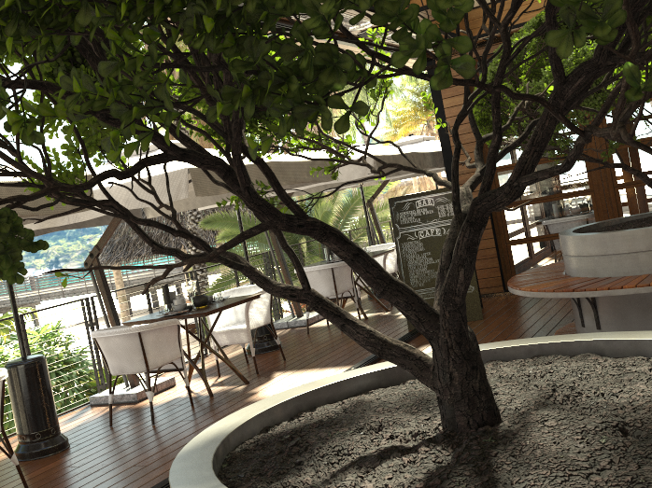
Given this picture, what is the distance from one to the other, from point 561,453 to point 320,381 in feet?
3.80

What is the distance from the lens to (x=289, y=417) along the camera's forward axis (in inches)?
100

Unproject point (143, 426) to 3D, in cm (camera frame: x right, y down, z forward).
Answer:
(-142, 142, 638)

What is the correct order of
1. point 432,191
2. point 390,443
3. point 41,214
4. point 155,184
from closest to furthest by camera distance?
1. point 390,443
2. point 41,214
3. point 155,184
4. point 432,191

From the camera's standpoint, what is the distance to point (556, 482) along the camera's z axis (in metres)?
1.57

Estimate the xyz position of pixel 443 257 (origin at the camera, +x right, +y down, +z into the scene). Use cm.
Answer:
(30, 3, 217)

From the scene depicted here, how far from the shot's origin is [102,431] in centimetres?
647

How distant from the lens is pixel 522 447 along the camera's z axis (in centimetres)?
177

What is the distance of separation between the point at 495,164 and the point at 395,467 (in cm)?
68

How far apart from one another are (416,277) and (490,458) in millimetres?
7073

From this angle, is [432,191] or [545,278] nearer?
[545,278]

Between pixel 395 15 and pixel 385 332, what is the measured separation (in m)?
8.12

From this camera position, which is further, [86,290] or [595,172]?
[86,290]

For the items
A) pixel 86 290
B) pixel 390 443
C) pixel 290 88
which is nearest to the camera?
pixel 290 88

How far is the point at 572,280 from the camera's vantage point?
641cm

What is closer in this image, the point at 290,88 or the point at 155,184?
the point at 290,88

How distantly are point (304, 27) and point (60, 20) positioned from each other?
0.26 metres

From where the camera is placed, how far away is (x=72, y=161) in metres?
2.59

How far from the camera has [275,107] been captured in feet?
2.89

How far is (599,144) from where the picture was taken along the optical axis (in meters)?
9.54

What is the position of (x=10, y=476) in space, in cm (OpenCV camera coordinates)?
(-216, 160, 558)

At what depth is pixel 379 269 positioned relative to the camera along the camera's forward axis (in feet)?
6.38

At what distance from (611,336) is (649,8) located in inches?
50.0
